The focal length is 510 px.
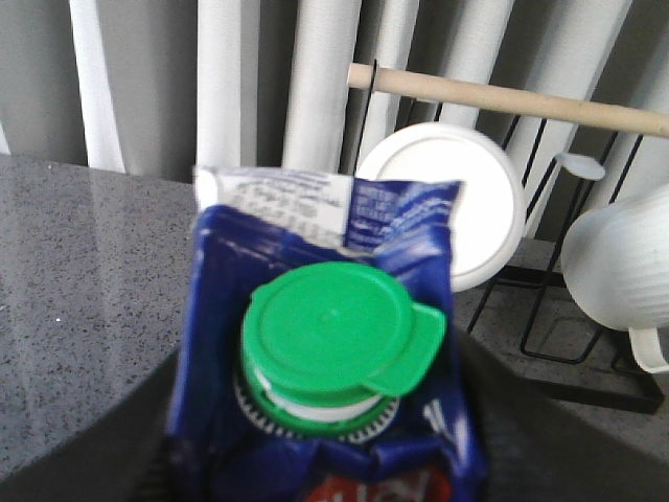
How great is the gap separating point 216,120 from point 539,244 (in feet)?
1.083

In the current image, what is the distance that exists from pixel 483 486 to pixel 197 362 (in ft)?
0.155

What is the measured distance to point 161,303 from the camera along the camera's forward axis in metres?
0.368

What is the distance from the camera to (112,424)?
2.93 inches

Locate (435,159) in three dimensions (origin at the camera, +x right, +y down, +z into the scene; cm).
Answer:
(5.0, -3.4, 25.8)

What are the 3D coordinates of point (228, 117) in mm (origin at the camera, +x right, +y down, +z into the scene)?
(-96, -99, 461)

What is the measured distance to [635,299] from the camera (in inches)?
11.25

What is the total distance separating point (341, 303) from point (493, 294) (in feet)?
1.190

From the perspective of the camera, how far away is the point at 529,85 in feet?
1.422

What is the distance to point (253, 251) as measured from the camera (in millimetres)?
94

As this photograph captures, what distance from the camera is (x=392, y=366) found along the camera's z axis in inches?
3.12

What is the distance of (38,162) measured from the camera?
0.506m

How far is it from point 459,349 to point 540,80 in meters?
0.391

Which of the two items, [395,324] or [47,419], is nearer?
[395,324]

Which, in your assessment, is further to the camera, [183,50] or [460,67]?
[183,50]

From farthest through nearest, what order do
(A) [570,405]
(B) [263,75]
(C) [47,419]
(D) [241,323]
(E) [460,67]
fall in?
(B) [263,75]
(E) [460,67]
(A) [570,405]
(C) [47,419]
(D) [241,323]

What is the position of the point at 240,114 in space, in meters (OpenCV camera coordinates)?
(-0.084, -0.101, 0.458)

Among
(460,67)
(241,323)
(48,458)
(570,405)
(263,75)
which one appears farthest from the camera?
(263,75)

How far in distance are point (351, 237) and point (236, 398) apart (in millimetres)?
36

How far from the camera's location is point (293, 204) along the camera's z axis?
0.328 ft

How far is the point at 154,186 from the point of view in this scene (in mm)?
498

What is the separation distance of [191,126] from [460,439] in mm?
476

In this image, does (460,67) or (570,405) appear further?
(460,67)
